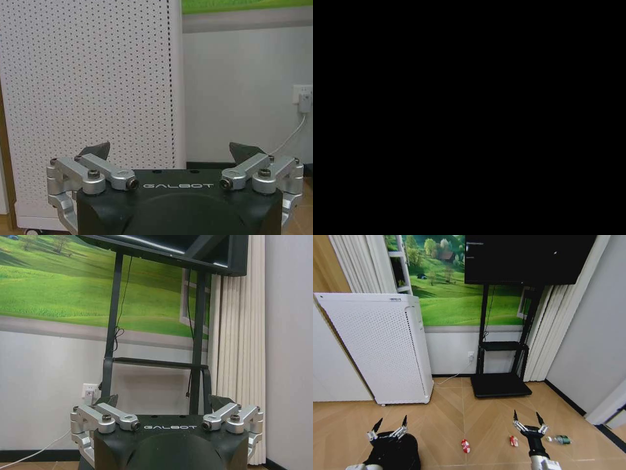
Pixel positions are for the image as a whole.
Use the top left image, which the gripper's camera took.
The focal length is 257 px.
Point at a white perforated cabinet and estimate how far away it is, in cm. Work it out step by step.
Location: (78, 59)
Edge pixels: (1, 79), (179, 73)
Apparent span = sqrt((179 - 1)**2 + (79 - 73)**2) = 178 px
Real span ~ 53.1 cm
Depth = focal length * real span / apparent span = 257 * 53.1 / 178 = 76.7 cm
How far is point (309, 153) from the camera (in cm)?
116.1
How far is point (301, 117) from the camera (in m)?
1.141
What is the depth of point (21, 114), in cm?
77.1
